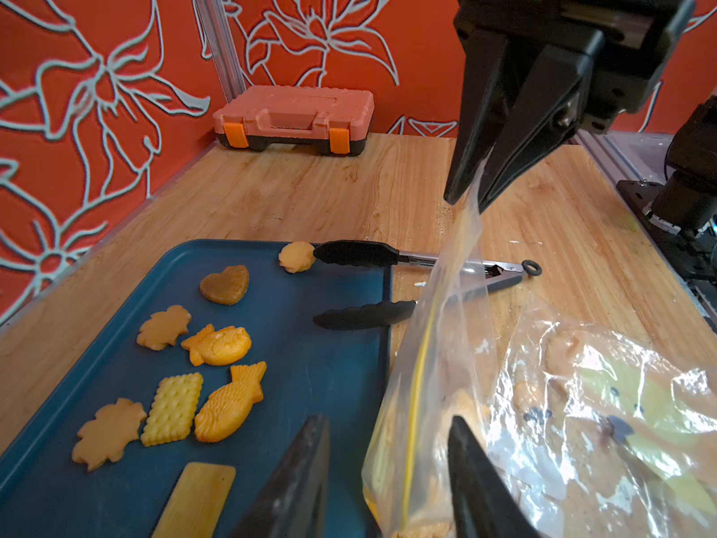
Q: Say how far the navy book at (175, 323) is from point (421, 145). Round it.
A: No navy book in view, so I can't say.
